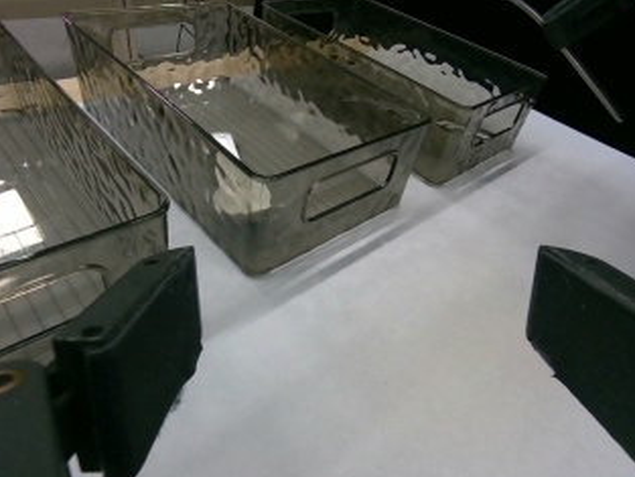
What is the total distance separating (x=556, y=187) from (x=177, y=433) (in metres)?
0.390

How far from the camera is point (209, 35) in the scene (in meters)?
0.439

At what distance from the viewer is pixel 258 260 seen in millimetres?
266

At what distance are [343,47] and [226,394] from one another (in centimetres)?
31.1

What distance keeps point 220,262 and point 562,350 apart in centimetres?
22.6

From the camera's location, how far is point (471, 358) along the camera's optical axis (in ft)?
0.837

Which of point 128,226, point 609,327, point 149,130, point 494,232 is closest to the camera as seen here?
point 609,327

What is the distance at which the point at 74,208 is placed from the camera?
294 millimetres

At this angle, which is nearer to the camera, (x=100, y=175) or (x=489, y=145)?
(x=100, y=175)

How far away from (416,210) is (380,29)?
0.966 ft

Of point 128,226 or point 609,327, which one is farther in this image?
point 128,226

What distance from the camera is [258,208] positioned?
23.9 centimetres

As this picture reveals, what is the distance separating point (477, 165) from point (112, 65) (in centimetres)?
32.3

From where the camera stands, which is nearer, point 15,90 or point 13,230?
point 13,230

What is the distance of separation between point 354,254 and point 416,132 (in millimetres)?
93

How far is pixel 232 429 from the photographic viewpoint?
8.08 inches

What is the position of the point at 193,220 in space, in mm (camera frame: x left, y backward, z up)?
(85, -305, 13)

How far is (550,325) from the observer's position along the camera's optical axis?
0.088m

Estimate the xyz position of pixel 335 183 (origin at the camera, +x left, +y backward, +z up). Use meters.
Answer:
(-0.015, -0.360, 0.045)

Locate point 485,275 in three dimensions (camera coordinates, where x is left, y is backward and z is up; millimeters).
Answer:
(-120, -311, -26)

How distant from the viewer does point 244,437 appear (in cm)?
20.3

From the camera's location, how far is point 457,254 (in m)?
0.322

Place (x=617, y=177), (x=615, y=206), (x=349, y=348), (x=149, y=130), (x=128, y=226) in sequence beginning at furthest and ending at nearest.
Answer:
(x=617, y=177)
(x=615, y=206)
(x=149, y=130)
(x=349, y=348)
(x=128, y=226)
